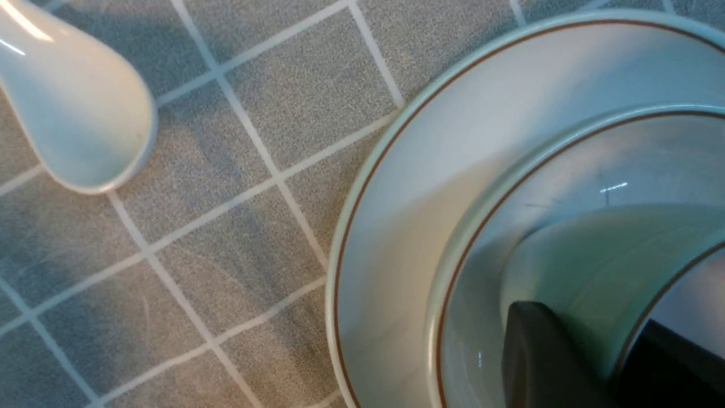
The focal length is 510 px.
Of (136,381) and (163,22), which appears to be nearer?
(163,22)

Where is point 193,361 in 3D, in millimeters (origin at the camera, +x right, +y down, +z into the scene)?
(-58, 52, 176)

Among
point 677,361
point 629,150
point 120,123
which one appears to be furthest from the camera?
point 629,150

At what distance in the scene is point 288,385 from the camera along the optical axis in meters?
0.182

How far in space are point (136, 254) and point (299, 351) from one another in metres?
0.063

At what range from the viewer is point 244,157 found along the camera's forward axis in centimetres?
16.5

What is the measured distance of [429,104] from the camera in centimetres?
15.3

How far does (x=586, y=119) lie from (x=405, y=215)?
65 millimetres

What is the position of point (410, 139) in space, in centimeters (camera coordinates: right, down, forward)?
(1.4, -2.2, 15.5)

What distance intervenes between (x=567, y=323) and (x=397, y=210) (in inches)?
2.54

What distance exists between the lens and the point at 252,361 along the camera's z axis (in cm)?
17.8

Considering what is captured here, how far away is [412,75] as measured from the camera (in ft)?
0.539

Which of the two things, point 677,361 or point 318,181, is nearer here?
point 677,361

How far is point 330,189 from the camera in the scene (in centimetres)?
16.9

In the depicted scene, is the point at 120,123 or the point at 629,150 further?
the point at 629,150

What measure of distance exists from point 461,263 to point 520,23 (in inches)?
3.14

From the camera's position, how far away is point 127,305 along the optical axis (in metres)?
0.169

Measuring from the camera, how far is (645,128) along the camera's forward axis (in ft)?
0.531

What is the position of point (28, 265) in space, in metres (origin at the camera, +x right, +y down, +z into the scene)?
(-0.106, 0.017, 0.161)

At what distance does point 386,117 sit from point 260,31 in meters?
0.047

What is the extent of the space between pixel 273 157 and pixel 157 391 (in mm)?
90

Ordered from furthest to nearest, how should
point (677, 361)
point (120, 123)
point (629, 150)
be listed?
1. point (629, 150)
2. point (120, 123)
3. point (677, 361)

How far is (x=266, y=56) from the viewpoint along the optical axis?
0.158m
